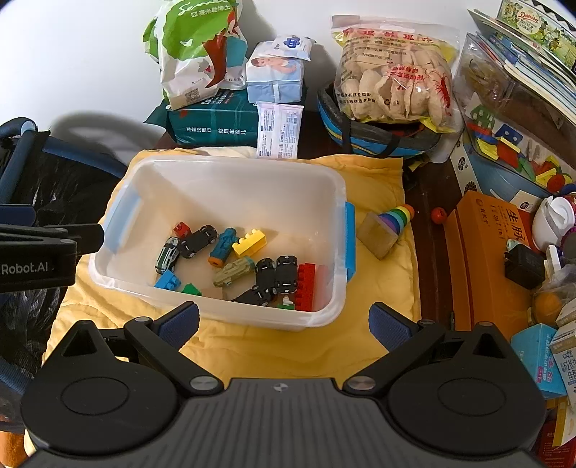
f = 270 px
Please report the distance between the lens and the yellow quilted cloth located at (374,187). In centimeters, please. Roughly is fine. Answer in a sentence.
The camera is separated from the yellow quilted cloth located at (374,187) by 47 centimeters.
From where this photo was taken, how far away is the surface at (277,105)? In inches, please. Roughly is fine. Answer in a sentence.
The camera sees the surface at (277,105) at a depth of 18 inches.
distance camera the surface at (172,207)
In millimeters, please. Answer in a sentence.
Along the camera's viewing axis, the surface at (172,207) is 393 millimeters out.
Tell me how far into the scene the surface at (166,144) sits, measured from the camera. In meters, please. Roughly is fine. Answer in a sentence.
The estimated depth of the surface at (166,144) from the camera is 0.56 meters.
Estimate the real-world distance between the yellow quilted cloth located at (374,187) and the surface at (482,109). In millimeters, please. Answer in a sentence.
Measured point to point, the yellow quilted cloth located at (374,187) and the surface at (482,109) are 274 millimeters apart.
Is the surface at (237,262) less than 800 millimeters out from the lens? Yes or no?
Yes.
